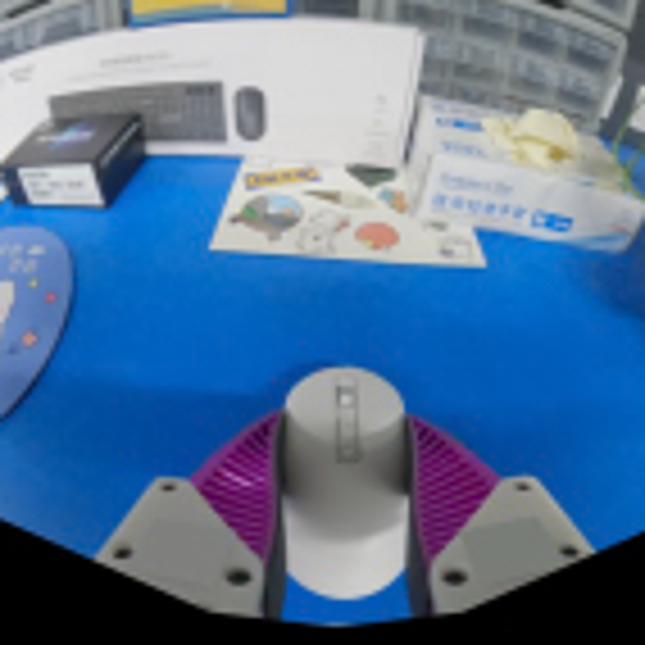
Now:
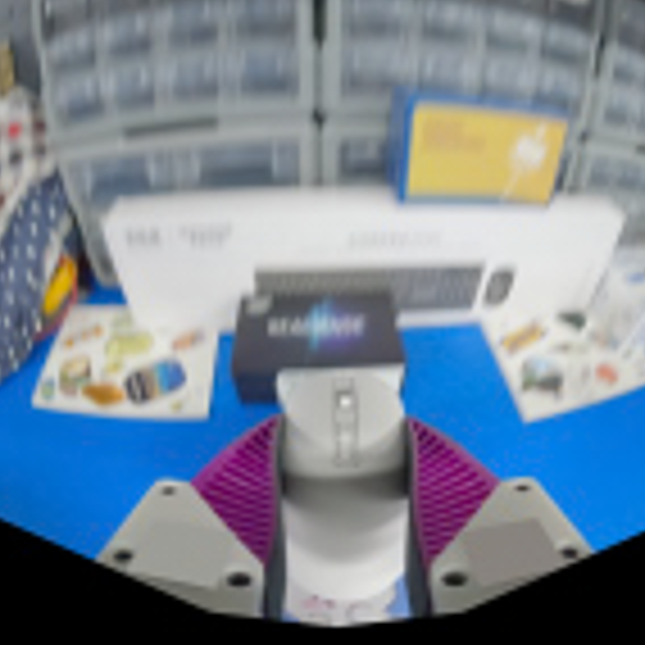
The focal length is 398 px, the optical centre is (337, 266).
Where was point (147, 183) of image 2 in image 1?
[15, 48]
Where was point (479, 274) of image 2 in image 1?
[220, 95]
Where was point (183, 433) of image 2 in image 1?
out of view
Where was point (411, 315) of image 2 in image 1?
[162, 142]
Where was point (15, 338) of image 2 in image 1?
out of view
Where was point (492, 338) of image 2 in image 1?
[241, 171]
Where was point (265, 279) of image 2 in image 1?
[56, 108]
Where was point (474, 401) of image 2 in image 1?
[170, 221]
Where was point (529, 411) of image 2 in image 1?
[221, 241]
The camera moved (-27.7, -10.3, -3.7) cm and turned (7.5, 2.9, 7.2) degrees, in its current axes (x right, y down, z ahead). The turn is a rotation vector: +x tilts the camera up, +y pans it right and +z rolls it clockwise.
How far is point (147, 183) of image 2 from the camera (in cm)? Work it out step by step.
Same point in image 1: (15, 48)
Lens distortion: too large to triangulate
Depth ≈ 36.5 cm
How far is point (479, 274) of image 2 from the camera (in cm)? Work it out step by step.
Same point in image 1: (220, 95)
Lens distortion: too large to triangulate
Depth ≈ 37.6 cm
